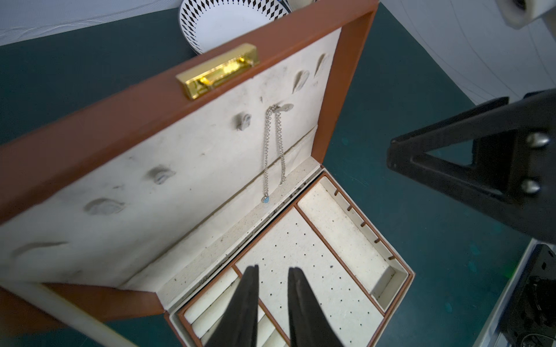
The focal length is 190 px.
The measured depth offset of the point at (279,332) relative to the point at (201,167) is sixty-five millimetres.
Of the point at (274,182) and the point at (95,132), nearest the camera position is the point at (95,132).
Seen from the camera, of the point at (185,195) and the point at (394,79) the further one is the point at (394,79).
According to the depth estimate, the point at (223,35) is three hundred sixty-eight millimetres from the camera.
